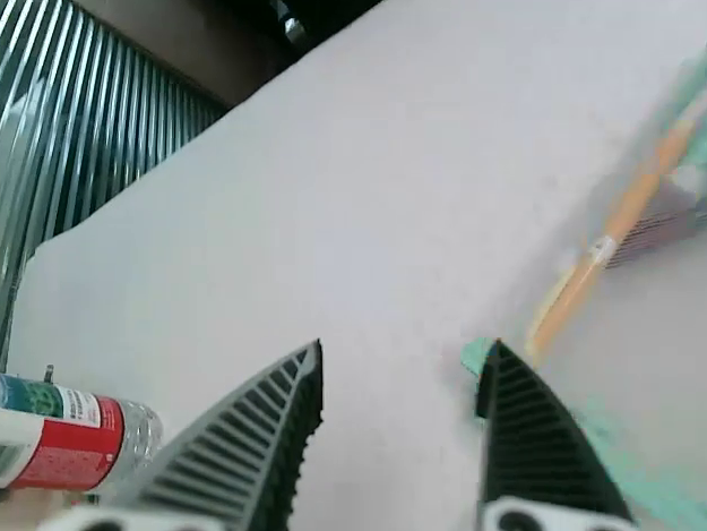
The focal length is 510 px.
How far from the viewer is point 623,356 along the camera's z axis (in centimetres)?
22.6

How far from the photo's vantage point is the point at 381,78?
39.4 centimetres

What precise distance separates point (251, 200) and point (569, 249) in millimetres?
269

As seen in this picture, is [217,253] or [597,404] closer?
[597,404]

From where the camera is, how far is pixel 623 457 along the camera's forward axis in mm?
212

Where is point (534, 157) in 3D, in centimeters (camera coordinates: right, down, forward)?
(10.2, -6.1, 29.1)

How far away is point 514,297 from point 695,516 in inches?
4.67

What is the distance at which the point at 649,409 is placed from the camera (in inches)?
8.35

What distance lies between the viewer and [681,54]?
26.6 cm

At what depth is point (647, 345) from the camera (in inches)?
8.71

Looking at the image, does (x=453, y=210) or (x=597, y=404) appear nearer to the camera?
(x=597, y=404)

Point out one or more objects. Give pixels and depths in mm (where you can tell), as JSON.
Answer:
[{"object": "pouch", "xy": [474, 357], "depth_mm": 267}, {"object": "orange pencil", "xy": [606, 249]}, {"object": "red-labelled bottle", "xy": [58, 429]}]

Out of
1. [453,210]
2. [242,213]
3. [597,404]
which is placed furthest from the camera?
[242,213]

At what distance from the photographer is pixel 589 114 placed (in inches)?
11.12

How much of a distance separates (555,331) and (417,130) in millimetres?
170

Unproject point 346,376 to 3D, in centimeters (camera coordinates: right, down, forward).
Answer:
(-0.4, 6.7, 30.9)

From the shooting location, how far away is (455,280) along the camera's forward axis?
29.2 centimetres

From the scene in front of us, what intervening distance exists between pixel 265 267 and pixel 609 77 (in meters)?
0.258
